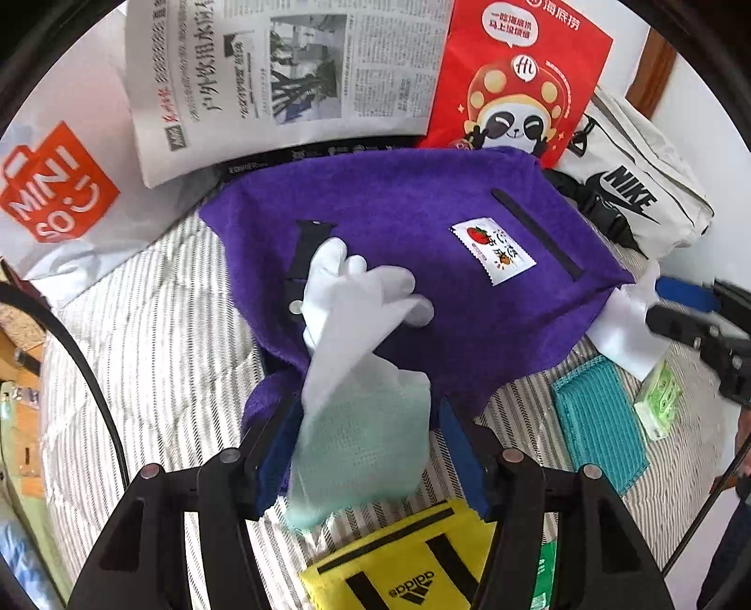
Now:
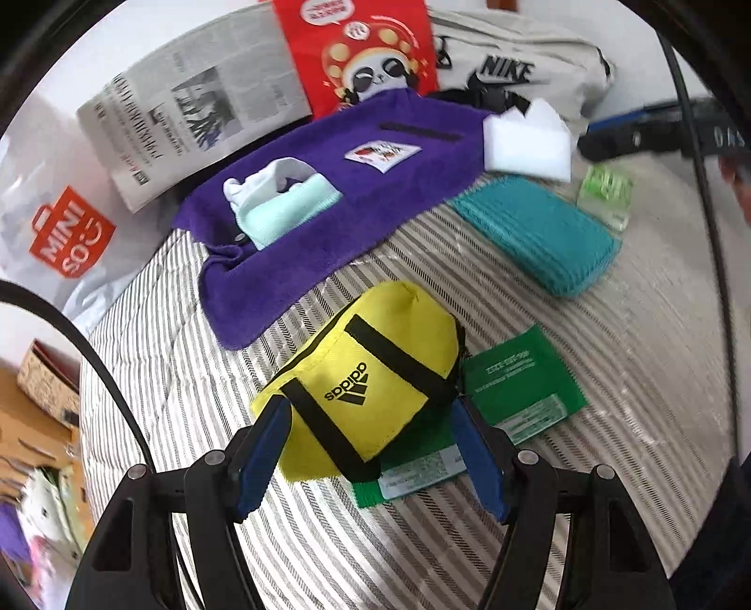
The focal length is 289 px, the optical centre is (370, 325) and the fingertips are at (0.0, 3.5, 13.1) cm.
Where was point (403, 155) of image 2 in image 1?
[517, 266]
